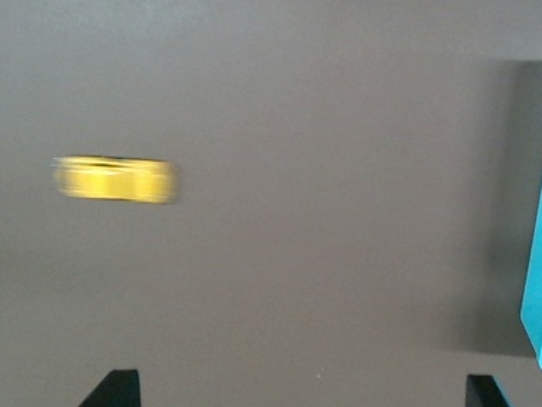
What's the as-the-crow-flies distance from the surface at (230, 69) to the surface at (485, 354)? (Unit: inches) No need to be exact. Digits only.
17
What's the as-the-crow-flies distance from the surface at (439, 89) to the surface at (455, 166)? (Unit: inches) No need to be exact. Digits only.
3
What's the as-the-crow-flies distance from the surface at (493, 367) to the surface at (450, 32)? (Unit: inches) No need to be exact. Digits only.
15
How far from the camera would you say the surface at (450, 32) is? (Unit: inches) No need to be exact. Digits only.
22
what depth is the surface at (455, 166) at
(Unit: inches) No need to be exact. Digits only.
23
What is the depth value of the surface at (485, 354)? (Unit: inches) No need to be exact. Digits only.
25
what depth is the surface at (439, 89) at
(Unit: inches) No need to be exact. Digits only.
23
How far off is the surface at (230, 69) from whoever took this picture? (Unit: inches) No need to be exact. Digits only.
24
